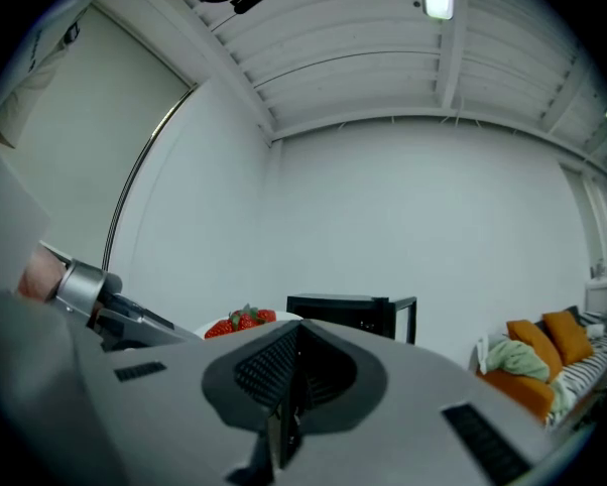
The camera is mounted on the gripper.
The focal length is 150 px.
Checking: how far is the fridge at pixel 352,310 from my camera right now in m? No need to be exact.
approx. 0.54 meters
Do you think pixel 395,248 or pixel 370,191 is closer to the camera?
pixel 395,248
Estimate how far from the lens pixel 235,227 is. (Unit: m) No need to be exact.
approx. 1.13 meters
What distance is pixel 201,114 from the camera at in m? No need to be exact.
approx. 0.76 meters
